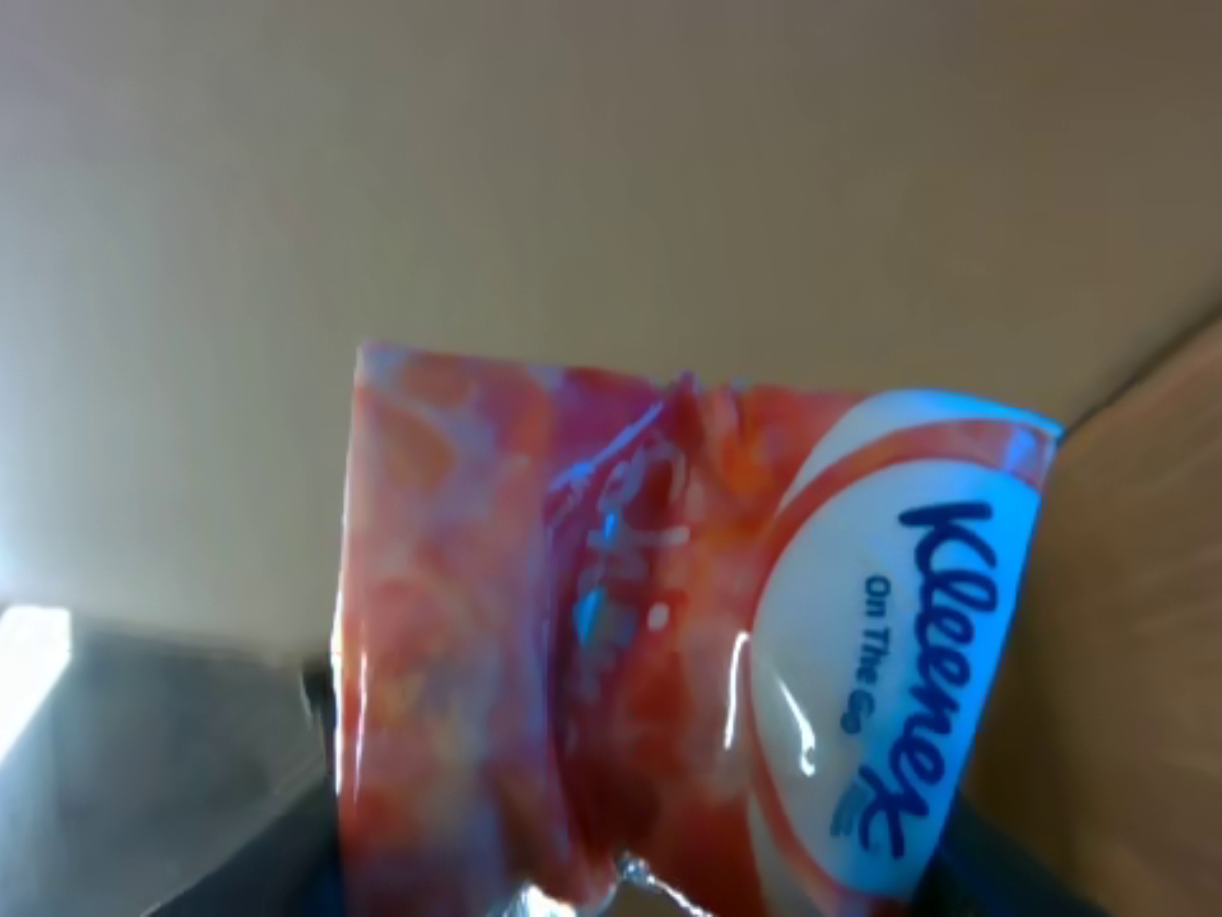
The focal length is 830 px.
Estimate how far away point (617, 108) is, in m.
0.19
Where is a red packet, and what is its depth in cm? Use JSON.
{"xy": [681, 584], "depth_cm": 7.2}
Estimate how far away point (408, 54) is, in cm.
17.5
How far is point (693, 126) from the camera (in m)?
0.20
